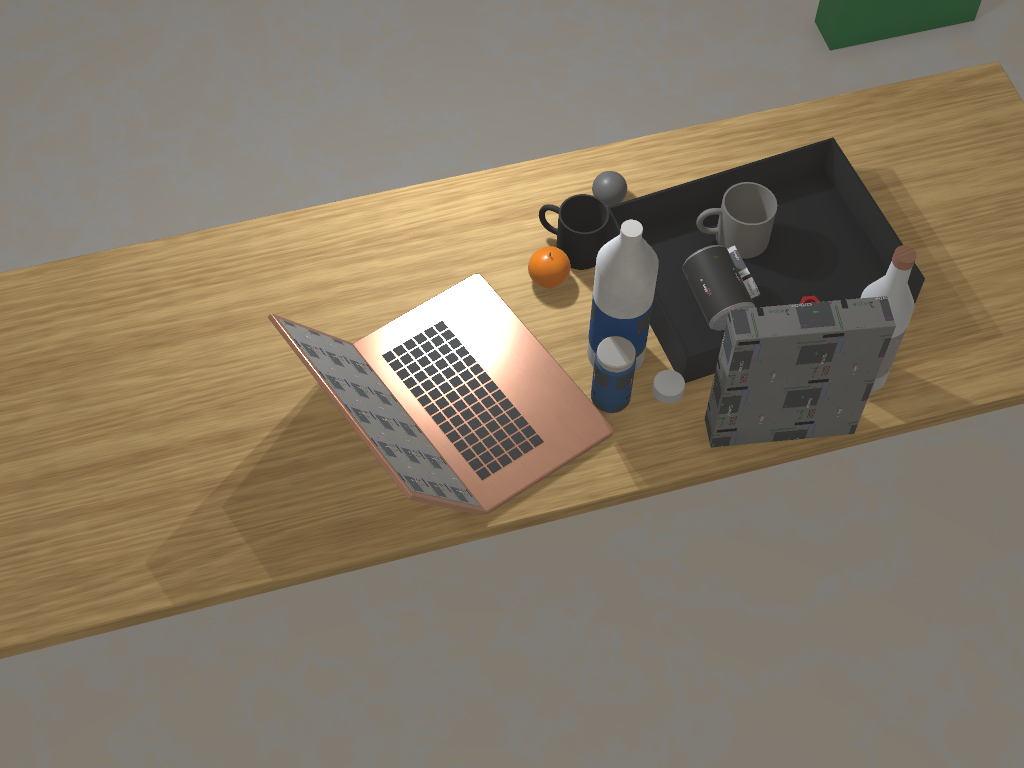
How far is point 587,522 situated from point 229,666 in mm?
714

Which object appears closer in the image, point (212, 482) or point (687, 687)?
point (212, 482)

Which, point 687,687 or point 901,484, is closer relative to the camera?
point 687,687

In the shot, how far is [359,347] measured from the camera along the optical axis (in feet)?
8.057

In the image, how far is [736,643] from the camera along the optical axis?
2.940m

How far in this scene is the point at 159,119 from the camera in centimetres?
357.8

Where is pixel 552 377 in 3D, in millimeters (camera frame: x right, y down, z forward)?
(61, -10, 2433)

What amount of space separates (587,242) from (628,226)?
287mm

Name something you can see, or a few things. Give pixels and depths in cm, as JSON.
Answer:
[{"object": "ball", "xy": [610, 187], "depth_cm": 257.7}, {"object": "box", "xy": [797, 370], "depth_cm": 222.7}]

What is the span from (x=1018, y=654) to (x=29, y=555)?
174.8 centimetres

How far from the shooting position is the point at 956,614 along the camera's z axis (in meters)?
2.977

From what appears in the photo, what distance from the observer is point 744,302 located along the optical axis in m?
2.384

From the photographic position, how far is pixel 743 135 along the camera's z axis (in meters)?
2.707

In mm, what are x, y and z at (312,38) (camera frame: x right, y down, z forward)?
(-458, -794, 3714)

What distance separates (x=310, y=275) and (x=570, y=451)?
514 millimetres

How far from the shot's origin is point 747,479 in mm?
3120

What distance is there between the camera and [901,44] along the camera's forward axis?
3.733 meters

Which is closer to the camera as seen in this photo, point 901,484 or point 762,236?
point 762,236
